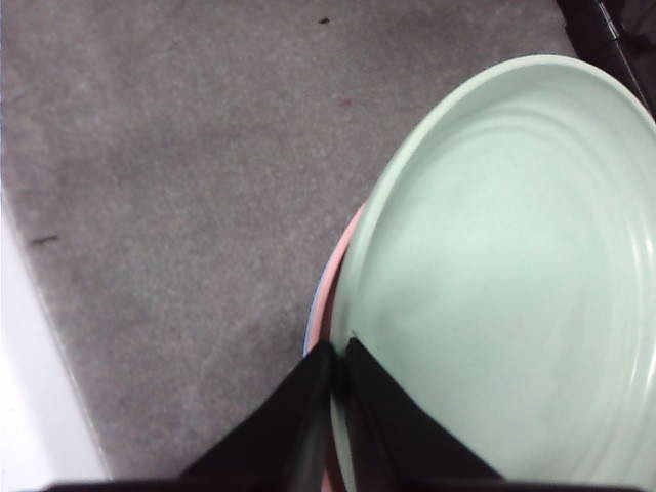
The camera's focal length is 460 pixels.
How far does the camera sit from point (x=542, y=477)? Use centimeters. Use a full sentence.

Point (x=542, y=477) has a depth from the camera of 17.1 centimetres.

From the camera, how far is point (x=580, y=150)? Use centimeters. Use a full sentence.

Seen from the camera, point (x=580, y=150) lies at a depth of 17.1 centimetres.

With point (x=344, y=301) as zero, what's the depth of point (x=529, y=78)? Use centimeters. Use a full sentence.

Point (x=529, y=78) is more remote from the camera than point (x=344, y=301) by 3.2 centimetres.

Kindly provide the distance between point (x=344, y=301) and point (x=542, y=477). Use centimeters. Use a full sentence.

The straight-line distance between point (x=344, y=301) and point (x=542, y=477) is 12.0 centimetres.

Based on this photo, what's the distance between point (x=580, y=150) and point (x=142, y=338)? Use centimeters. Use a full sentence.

Measured in 3D, the distance from point (x=580, y=150) to point (x=142, y=338) is 17.6 centimetres.

